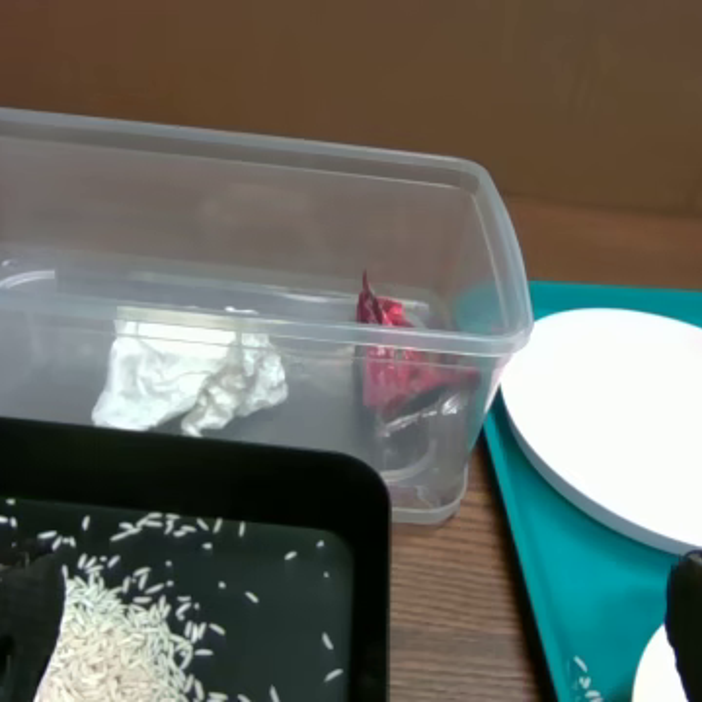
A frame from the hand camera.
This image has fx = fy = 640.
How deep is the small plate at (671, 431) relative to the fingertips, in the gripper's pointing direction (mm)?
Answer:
Estimated 227 millimeters.
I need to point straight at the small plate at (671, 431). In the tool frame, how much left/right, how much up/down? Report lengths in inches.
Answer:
The in-plane displacement from the gripper axis to the small plate at (671, 431) amounts to 7 inches to the right and 5 inches down.
